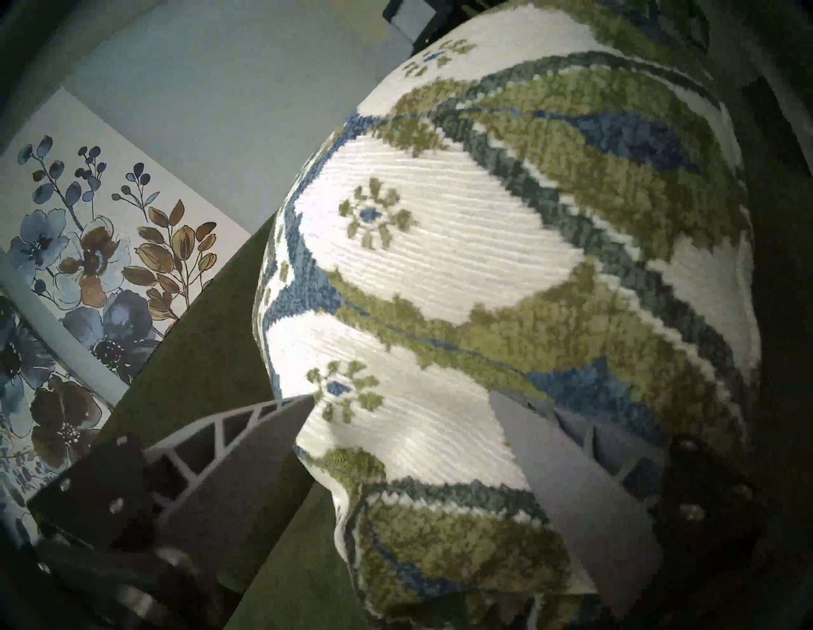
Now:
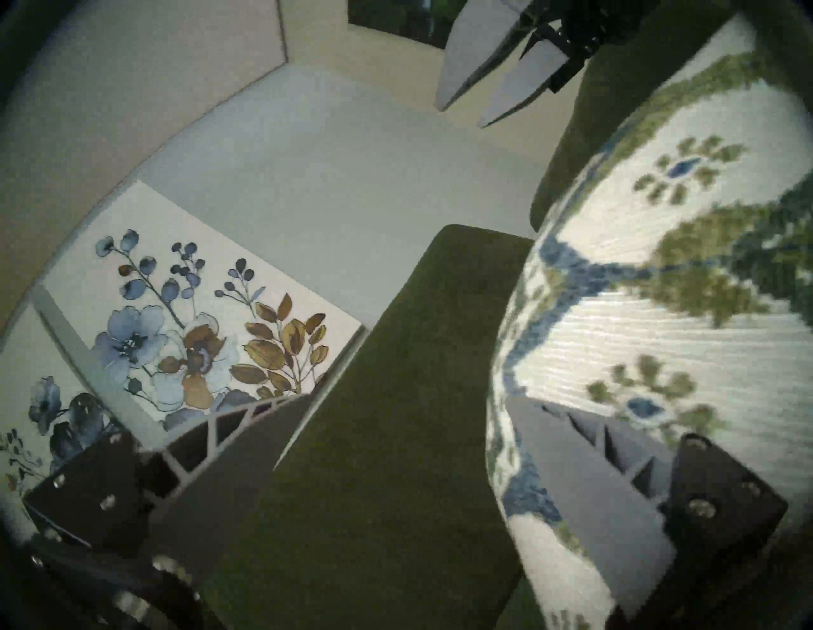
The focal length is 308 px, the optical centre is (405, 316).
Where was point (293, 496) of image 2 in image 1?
[167, 369]
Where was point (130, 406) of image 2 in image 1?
[37, 306]
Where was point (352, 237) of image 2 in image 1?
[252, 149]
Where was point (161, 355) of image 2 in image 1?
[62, 256]
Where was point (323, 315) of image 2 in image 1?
[214, 224]
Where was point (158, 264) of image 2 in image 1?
[65, 168]
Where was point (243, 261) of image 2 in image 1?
[141, 165]
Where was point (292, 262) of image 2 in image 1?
[189, 169]
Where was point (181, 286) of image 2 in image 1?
[83, 189]
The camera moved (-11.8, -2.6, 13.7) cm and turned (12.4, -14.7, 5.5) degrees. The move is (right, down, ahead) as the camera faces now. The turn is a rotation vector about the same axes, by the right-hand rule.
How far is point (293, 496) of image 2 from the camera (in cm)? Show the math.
Match in image 1: (167, 369)
Lens distortion: too large to triangulate
Estimated depth ≈ 48.2 cm
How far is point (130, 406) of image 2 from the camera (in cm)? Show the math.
Match in image 1: (37, 306)
Lens distortion: too large to triangulate
Estimated depth ≈ 83.1 cm
